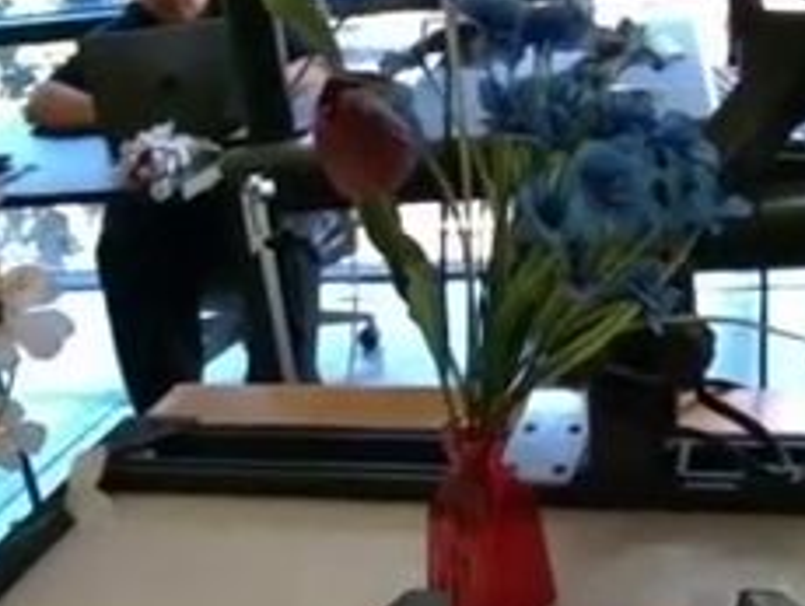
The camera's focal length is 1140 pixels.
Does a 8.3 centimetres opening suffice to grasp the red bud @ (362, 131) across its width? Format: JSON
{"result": true}
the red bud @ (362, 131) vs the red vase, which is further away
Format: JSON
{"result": "red vase"}
